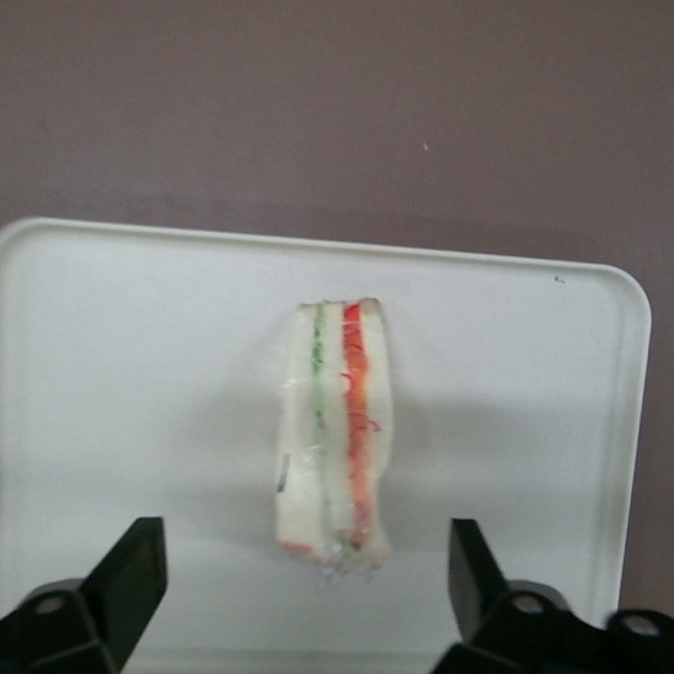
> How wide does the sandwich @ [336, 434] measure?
About 60 mm.
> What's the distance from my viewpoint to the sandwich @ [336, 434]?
About 287 mm.
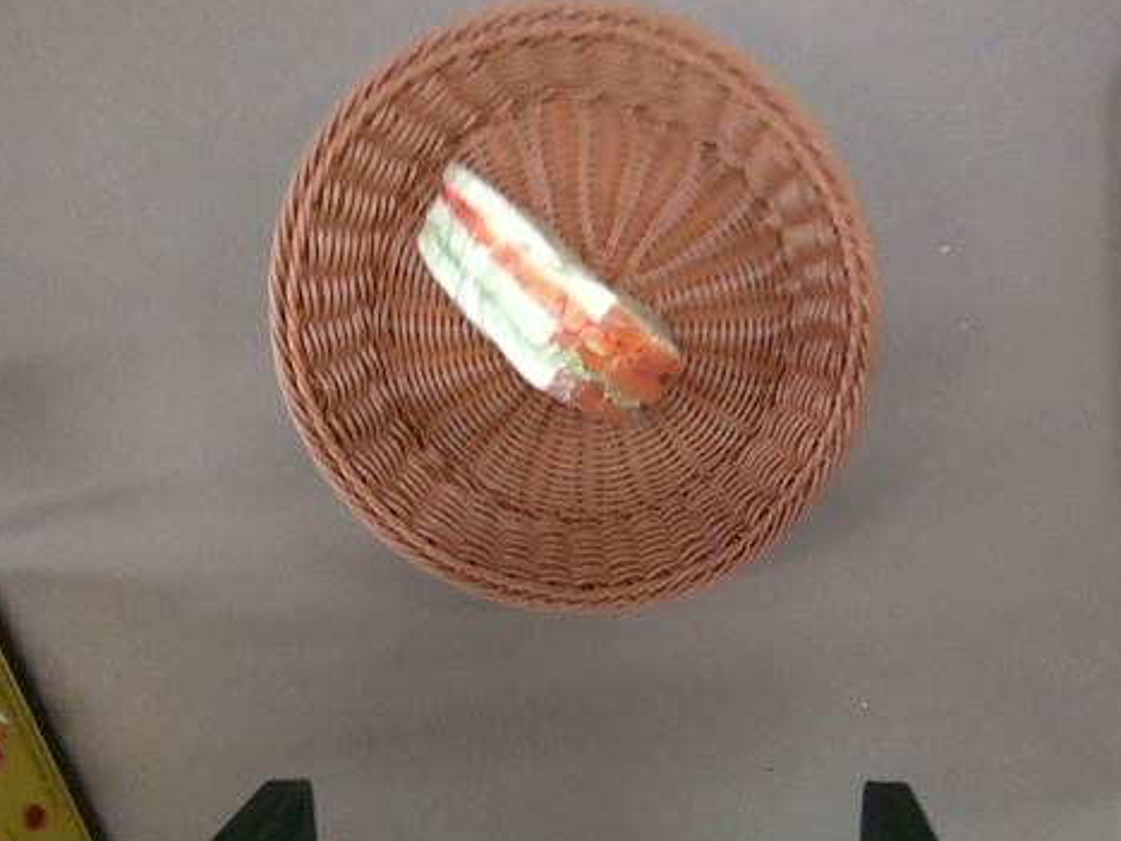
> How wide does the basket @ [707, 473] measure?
About 291 mm.
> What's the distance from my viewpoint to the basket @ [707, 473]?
About 517 mm.
